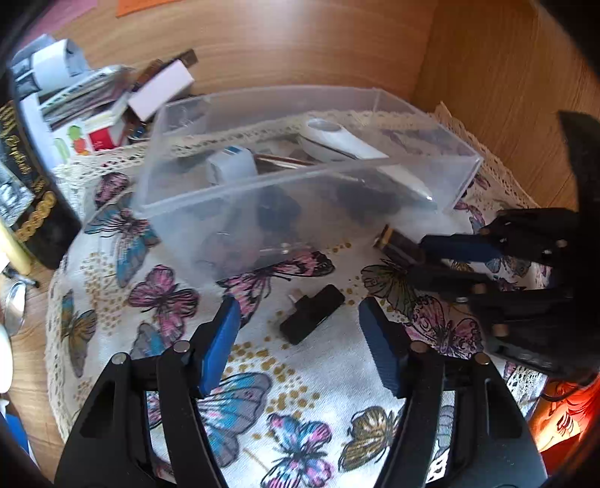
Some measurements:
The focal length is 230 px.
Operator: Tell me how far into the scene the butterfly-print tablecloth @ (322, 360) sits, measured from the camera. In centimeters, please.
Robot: 11.6cm
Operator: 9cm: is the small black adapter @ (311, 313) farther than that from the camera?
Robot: yes
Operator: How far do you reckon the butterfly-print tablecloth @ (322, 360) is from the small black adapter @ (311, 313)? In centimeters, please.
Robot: 2.9cm
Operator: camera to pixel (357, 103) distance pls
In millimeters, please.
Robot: 250mm
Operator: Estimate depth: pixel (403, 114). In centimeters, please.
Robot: 21.6cm
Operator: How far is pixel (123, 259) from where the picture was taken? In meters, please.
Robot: 0.135m
